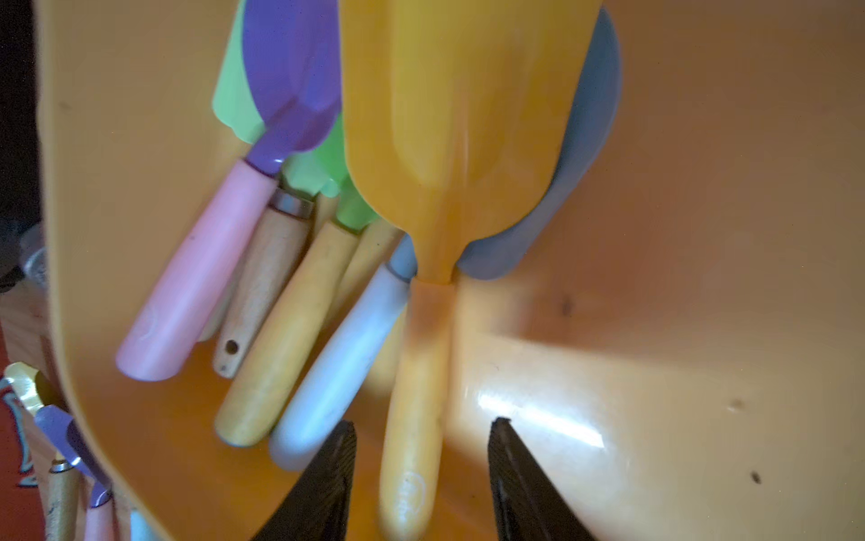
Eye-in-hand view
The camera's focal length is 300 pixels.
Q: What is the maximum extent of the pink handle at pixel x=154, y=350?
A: It's 10.0 cm long.
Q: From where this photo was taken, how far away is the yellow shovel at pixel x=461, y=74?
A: I'd estimate 8.9 cm.
